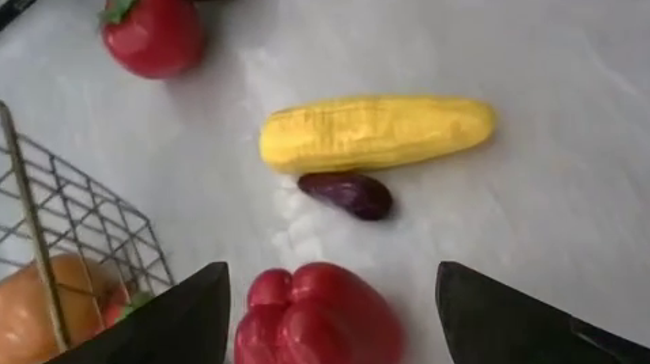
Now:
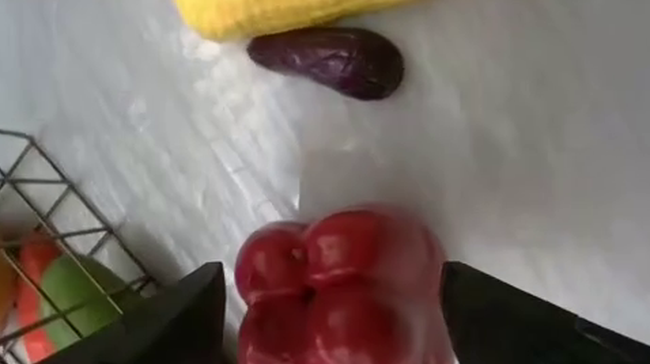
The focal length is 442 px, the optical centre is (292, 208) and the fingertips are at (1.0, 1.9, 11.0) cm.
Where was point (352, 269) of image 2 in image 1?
[316, 291]
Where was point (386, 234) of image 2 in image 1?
[346, 281]
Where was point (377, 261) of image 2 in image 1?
[335, 293]
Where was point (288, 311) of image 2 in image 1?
[272, 315]
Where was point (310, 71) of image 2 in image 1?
[331, 195]
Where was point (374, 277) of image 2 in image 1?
[331, 302]
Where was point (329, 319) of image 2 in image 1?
[296, 321]
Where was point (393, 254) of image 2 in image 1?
[348, 295]
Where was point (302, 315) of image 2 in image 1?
[280, 319]
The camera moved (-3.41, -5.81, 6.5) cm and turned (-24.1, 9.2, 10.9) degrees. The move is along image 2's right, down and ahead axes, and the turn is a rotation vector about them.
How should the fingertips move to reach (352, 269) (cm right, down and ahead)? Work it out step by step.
Same point in image 1: (316, 291)
Lens distortion: small
Corrected for the turn = (316, 291) rotated by (24.1, -9.2, -10.9) degrees = (241, 104)
Shift in y = 104 - 269 = -165 px
Pixels from centre = 104 - 208 = -104 px
Depth = (focal length · move down - pixels from centre · move ahead) / shift = (442 · (-5.81) - (-104) · 6.5) / (-165) = (-2568.02 - (-676)) / (-165) = -1892.02 / (-165) = 11.5 cm
Right of the camera = (x - centre x) · depth / focal length = (352 - 292) · 11.5 / 442 = 1.6 cm
Down from the camera = (y - centre y) · depth / focal length = (269 - 208) · 11.5 / 442 = 1.6 cm
From the fingertips = (right, down, depth) - fingertips = (1.6, 1.6, 11.5) - (1.0, 1.9, 11.0) = (0.6, -0.3, 0.5) cm
If I closed now, would that point be between the fingertips? maybe
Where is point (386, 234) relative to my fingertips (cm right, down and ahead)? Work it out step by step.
Same point in image 1: (346, 281)
Lens distortion: small
Corrected for the turn = (346, 281) rotated by (24.1, -9.2, -10.9) degrees = (269, 88)
Shift in y = 88 - 234 = -146 px
Pixels from centre = 88 - 208 = -120 px
Depth = (focal length · move down - pixels from centre · move ahead) / shift = (442 · (-5.81) - (-120) · 6.5) / (-146) = (-2568.02 - (-780)) / (-146) = -1788.02 / (-146) = 12.2 cm
Right of the camera = (x - centre x) · depth / focal length = (386 - 292) · 12.2 / 442 = 2.6 cm
Down from the camera = (y - centre y) · depth / focal length = (234 - 208) · 12.2 / 442 = 0.7 cm
From the fingertips = (right, down, depth) - fingertips = (2.6, 0.7, 12.2) - (1.0, 1.9, 11.0) = (1.6, -1.2, 1.2) cm
If I closed now, would that point be between the fingertips? no
